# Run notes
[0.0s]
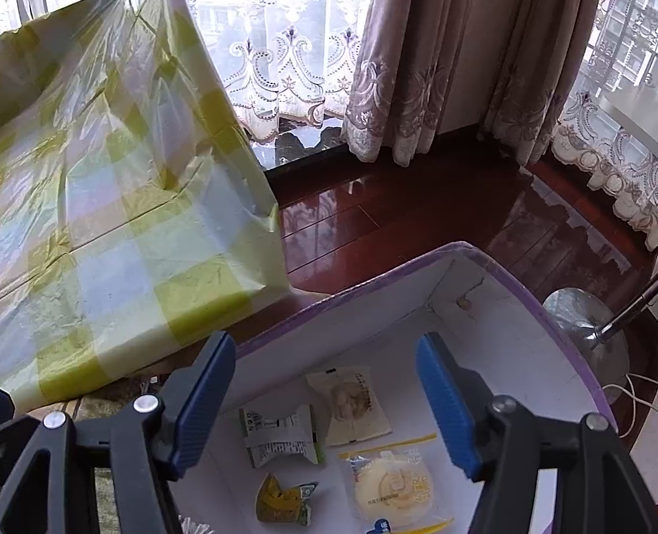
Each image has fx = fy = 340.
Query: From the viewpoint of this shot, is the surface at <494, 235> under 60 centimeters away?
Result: nope
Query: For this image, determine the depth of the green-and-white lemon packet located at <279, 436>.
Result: 27.7 centimeters
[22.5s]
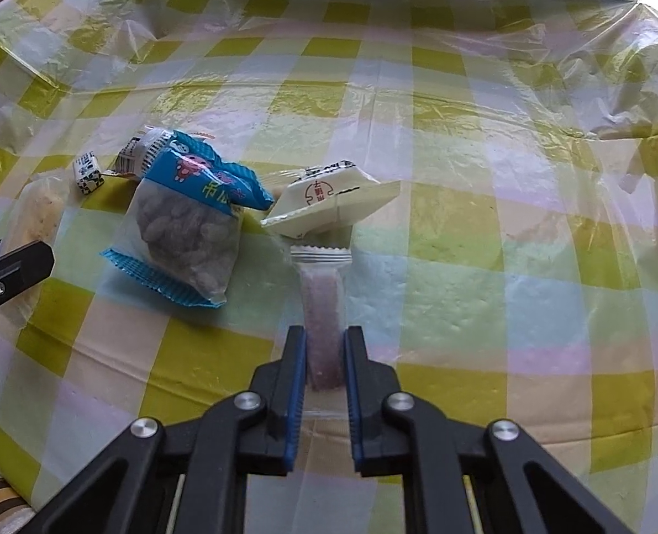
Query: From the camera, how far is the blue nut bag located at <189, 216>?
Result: 14.2 centimeters
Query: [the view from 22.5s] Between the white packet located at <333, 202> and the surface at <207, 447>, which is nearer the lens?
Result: the surface at <207, 447>
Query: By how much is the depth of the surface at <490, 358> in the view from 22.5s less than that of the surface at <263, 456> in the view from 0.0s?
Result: 12.3 centimeters
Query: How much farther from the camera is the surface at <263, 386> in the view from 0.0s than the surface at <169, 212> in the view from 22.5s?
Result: 15.3 centimeters
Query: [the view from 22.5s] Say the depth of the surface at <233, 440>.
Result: 6.7 centimeters
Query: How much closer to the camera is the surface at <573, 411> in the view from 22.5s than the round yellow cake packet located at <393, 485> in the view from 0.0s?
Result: 10.9 centimeters
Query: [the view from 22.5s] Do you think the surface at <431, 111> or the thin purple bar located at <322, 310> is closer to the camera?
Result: the thin purple bar located at <322, 310>
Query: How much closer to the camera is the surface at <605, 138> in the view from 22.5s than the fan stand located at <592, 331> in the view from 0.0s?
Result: 60.3 centimeters
